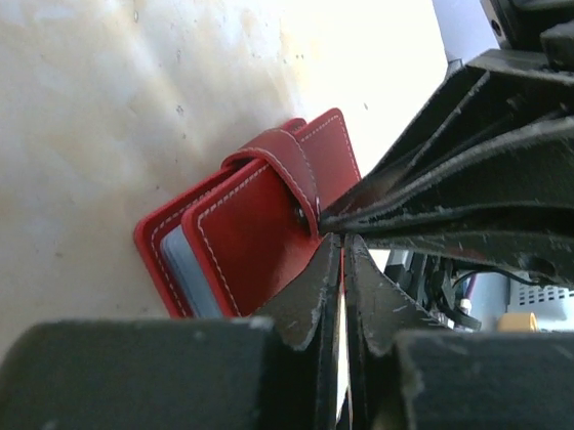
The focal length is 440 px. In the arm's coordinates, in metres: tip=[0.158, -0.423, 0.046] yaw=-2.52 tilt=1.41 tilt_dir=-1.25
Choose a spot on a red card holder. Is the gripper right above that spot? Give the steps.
Red card holder: at (245, 215)
Where the gripper would land: (341, 241)
Offset right in the image: about -0.033 m
Offset up in the image: about 0.002 m
Image right, in the arm's axes = (cos(yaw), sin(yaw)) = (cos(-2.52), sin(-2.52)) = (-0.813, -0.582)
Image up, in the arm's axes = (-sin(yaw), cos(yaw)) = (0.582, -0.813)
Move = offset right * image right + offset up * image up = -0.033 * (-0.813, -0.582) + 0.002 * (0.582, -0.813) = (0.028, 0.018) m
Goal = tip + move = (0.158, -0.423) + (0.028, 0.018) = (0.186, -0.405) m
Length of the move = sqrt(0.028^2 + 0.018^2) = 0.033 m
Lined up (within 0.02 m)? 0.033 >= 0.02, so no
